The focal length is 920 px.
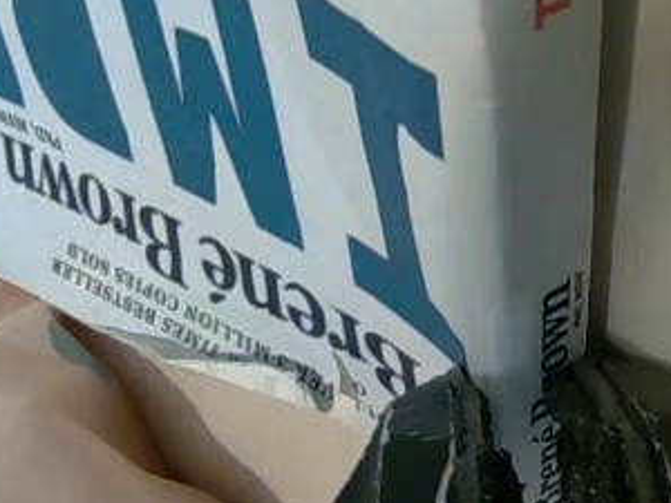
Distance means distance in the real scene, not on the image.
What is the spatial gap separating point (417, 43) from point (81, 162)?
0.276 feet

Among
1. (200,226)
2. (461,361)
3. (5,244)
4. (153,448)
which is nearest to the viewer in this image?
(461,361)

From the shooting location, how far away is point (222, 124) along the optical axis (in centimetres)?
11.9

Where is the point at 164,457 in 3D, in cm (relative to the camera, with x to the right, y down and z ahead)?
(-5.1, 6.2, 27.9)

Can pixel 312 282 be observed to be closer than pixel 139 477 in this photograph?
Yes

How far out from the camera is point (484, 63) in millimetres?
76

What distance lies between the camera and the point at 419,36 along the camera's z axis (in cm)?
8.1

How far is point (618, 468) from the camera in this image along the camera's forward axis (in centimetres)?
7.3

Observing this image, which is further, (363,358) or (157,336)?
(157,336)

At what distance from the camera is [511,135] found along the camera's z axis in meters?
0.080

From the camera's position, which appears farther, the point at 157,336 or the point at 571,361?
the point at 157,336

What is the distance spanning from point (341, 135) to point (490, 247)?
0.022m

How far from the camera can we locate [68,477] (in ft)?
0.736

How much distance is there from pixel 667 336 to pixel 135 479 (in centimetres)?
17.0

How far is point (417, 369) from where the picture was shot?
109mm

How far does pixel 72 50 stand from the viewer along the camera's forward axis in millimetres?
137

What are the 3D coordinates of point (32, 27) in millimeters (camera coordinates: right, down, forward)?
(-44, -33, 143)

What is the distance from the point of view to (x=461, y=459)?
0.076 m

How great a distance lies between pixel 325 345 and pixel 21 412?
0.147 m

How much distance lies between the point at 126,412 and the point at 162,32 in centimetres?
17.3

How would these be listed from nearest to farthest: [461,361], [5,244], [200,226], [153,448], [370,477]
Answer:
1. [370,477]
2. [461,361]
3. [200,226]
4. [5,244]
5. [153,448]

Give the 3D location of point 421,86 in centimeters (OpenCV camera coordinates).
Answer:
(0.8, -1.5, 8.4)

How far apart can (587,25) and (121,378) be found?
0.751 ft
